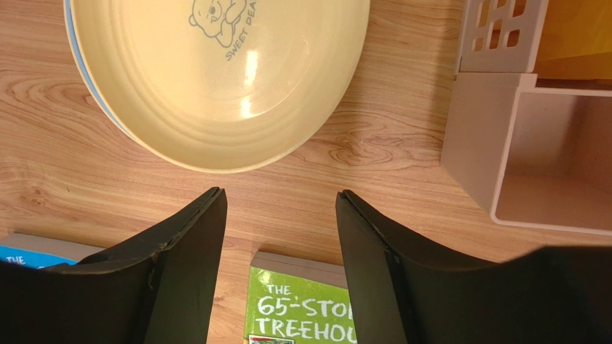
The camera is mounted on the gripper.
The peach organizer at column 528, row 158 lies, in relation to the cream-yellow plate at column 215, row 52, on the right side of it in the image.
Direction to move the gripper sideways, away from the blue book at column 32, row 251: right.
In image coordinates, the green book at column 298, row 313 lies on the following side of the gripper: right.
